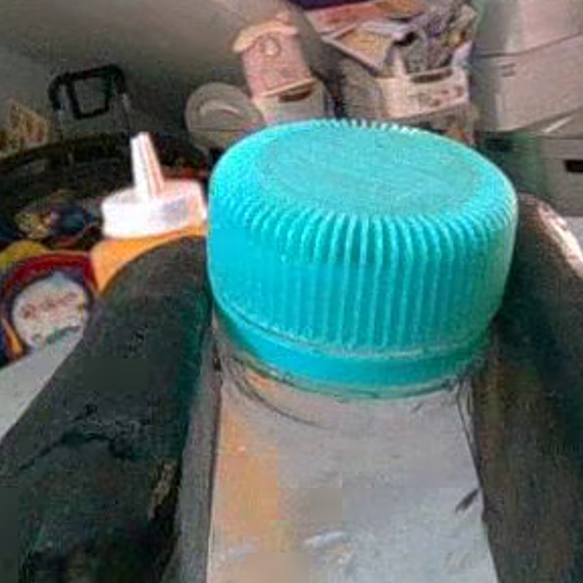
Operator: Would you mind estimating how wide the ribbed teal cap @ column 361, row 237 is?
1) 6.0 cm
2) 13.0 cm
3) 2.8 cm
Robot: 3) 2.8 cm
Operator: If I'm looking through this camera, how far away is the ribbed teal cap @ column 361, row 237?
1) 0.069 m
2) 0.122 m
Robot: 1) 0.069 m
